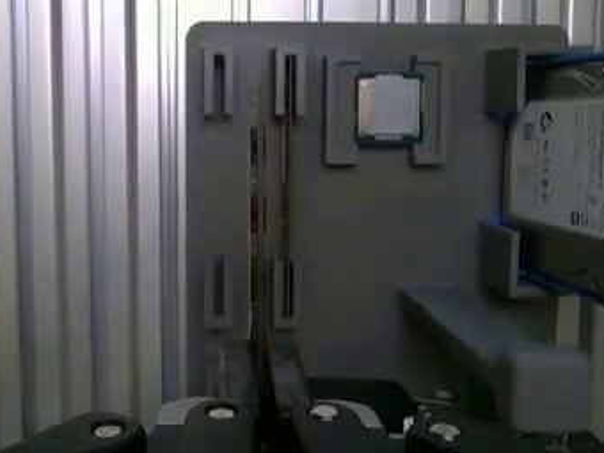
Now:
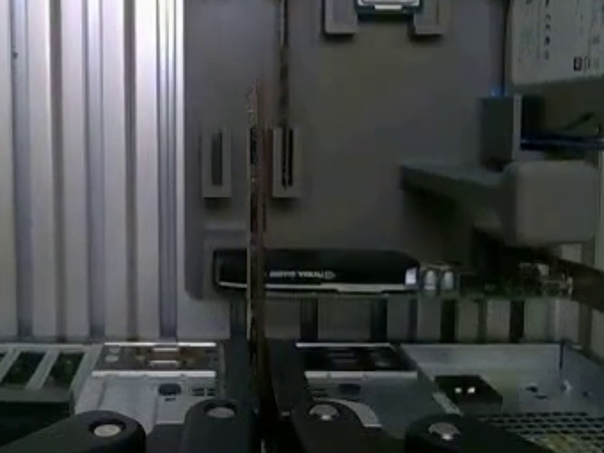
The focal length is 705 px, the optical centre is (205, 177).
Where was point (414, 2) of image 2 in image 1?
[414, 133]
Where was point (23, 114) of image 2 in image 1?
[27, 237]
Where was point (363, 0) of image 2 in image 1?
[363, 132]
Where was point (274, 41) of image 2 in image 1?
[275, 169]
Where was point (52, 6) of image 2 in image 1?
[55, 131]
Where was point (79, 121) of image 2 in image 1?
[82, 244]
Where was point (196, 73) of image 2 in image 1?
[198, 200]
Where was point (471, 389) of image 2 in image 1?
out of view
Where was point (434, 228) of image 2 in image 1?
[432, 348]
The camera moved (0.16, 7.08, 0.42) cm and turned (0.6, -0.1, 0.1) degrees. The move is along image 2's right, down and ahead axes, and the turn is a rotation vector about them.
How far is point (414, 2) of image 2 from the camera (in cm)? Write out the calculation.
Match in image 1: (414, 133)
Lens distortion: small
Corrected for the turn = (414, 133) rotated by (-0.6, 0.1, -0.1) degrees = (415, 140)
Parallax in y = 140 - 2 = 138 px
Pixels from centre = 140 - 177 = -37 px
Depth = (focal length × move down - pixels from centre × move ahead) / parallax = (705 × 7.08 - (-37) × 0.42) / 138 = (4991.4 - (-15.54)) / 138 = 5006.94 / 138 = 36.3 cm
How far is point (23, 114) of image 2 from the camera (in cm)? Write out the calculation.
Match in image 1: (27, 237)
Lens distortion: small
Corrected for the turn = (27, 237) rotated by (-0.6, 0.1, -0.1) degrees = (28, 245)
Parallax in y = 245 - 114 = 131 px
Pixels from centre = 245 - 177 = 68 px
Depth = (focal length × move down - pixels from centre × move ahead) / parallax = (705 × 7.08 - 68 × 0.42) / 131 = (4991.4 - 28.56) / 131 = 4962.84 / 131 = 37.9 cm
